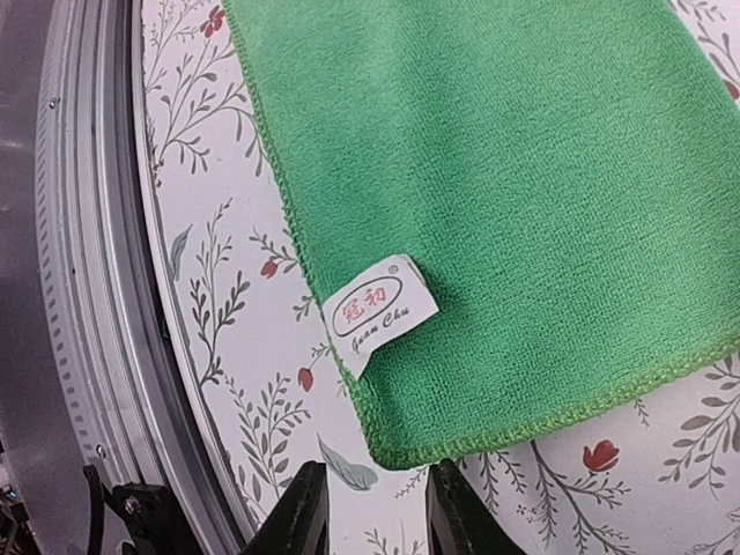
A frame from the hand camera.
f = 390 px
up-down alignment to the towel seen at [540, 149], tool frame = up 8 cm
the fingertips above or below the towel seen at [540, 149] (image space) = below
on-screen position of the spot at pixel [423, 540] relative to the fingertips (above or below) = below
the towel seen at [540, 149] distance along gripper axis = 5 cm
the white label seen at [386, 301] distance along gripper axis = 4 cm
